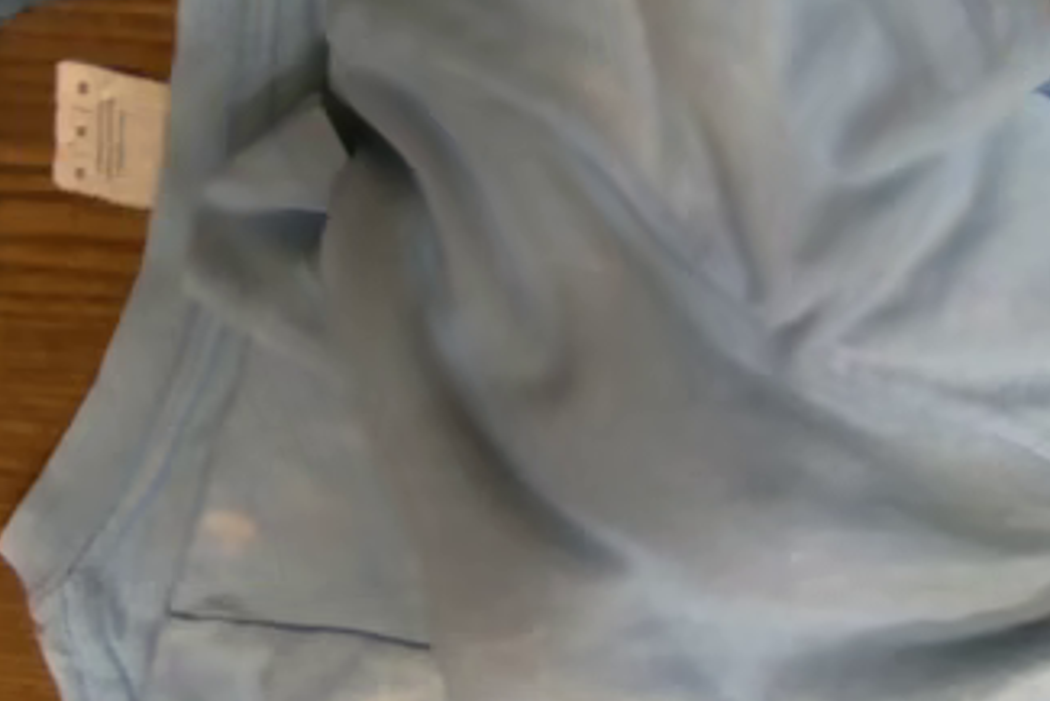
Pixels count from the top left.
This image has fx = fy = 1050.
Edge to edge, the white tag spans 23 mm.
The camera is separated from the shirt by 224 mm.
